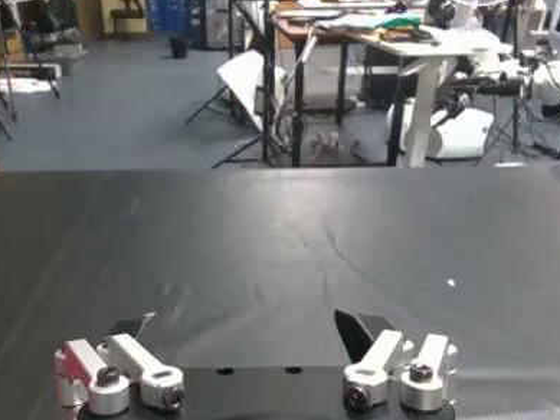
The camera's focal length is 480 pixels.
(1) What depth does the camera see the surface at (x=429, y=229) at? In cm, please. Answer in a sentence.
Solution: The surface at (x=429, y=229) lies at roughly 49.8 cm from the camera.
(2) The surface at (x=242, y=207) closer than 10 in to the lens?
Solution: Nope.
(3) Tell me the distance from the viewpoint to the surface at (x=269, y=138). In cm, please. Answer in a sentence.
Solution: From the viewpoint of this photo, the surface at (x=269, y=138) is 238.8 cm away.
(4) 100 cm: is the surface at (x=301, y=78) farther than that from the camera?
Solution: Yep.
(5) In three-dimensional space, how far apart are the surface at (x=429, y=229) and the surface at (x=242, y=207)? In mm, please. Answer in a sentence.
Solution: The direct distance between the surface at (x=429, y=229) and the surface at (x=242, y=207) works out to 196 mm.
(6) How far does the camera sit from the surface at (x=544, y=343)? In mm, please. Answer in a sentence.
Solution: From where the picture was taken, the surface at (x=544, y=343) is about 360 mm away.
